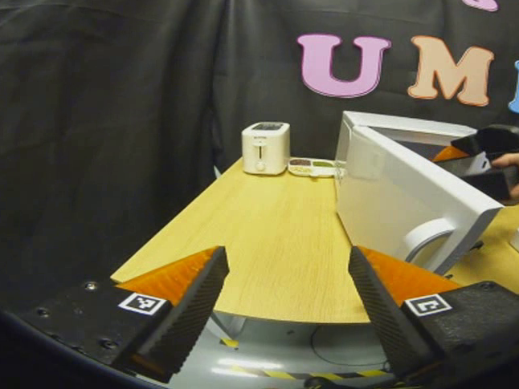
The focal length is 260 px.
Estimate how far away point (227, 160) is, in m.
0.96
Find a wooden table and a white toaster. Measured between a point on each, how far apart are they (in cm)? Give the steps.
Wooden table: pixel (274, 241), depth ≈ 43.3 cm
White toaster: pixel (266, 147), depth ≈ 69.7 cm
Gap in the image plane ≈ 20.3 cm
Depth gap = 69.7 - 43.3 = 26.4 cm
Total distance = √(gap in the image plane² + depth gap²) = √(20.3² + 26.4²) = 33.3 cm
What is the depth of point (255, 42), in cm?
79.1
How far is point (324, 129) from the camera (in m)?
0.88
